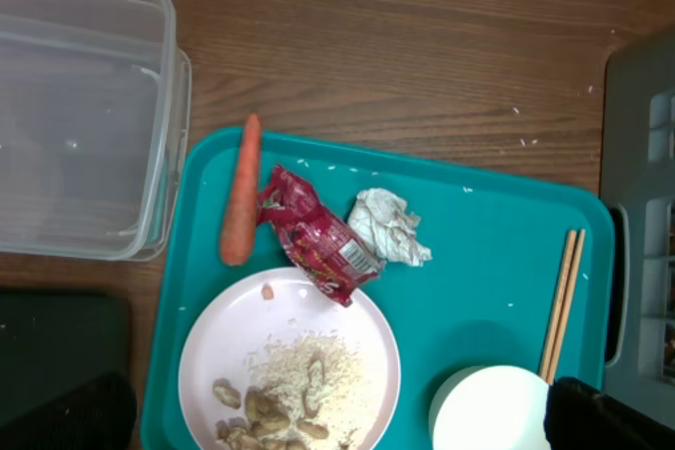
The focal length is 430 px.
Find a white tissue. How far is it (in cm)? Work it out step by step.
Location: (381, 221)
Endpoints: (359, 193), (421, 264)
Apparent size = sqrt((421 - 359)^2 + (264 - 193)^2) = 94 px
Real size ≈ 8.0 cm
Distance from the camera = focal length * real size / apparent size = 430 * 8.0 / 94 = 36.6 cm
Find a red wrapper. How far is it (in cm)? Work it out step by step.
Location: (324, 248)
Endpoints: (267, 186), (360, 286)
Apparent size = sqrt((360 - 267)^2 + (286 - 186)^2) = 137 px
Real size ≈ 11.6 cm
Distance from the camera = focal length * real size / apparent size = 430 * 11.6 / 137 = 36.4 cm
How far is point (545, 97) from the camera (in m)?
0.437
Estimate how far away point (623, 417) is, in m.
0.073
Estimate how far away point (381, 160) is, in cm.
39.4
